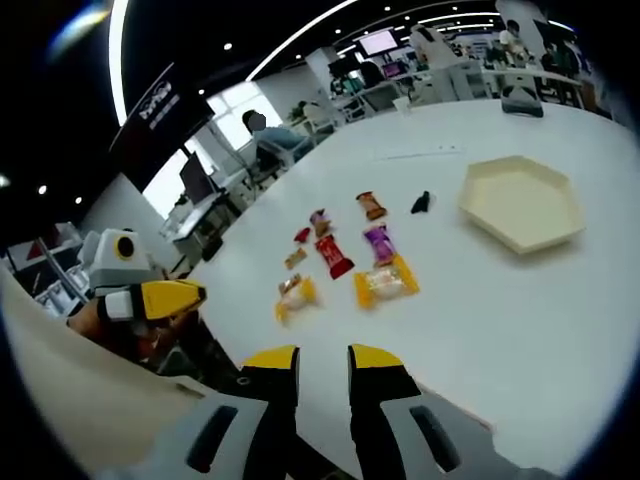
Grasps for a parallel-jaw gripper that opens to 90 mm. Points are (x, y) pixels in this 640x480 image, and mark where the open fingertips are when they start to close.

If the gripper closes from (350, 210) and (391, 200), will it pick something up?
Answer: Yes

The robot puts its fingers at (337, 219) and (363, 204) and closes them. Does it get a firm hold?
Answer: No

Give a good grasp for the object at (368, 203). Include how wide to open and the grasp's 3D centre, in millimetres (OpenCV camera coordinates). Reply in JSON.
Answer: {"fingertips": [[360, 211], [382, 200]], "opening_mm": 48, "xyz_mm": [89, -78, 384]}

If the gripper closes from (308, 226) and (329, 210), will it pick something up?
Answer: Yes

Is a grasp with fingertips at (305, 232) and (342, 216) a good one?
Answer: No

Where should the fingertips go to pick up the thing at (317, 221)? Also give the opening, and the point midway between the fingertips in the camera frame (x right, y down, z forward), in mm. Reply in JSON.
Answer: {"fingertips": [[310, 230], [330, 218]], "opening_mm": 47, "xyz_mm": [-6, -46, 421]}

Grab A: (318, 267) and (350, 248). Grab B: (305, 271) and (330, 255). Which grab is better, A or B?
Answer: A

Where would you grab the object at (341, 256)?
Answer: [[319, 263], [345, 246]]

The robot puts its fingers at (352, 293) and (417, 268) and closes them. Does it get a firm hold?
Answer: Yes

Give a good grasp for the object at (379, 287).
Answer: [[369, 263], [406, 254]]

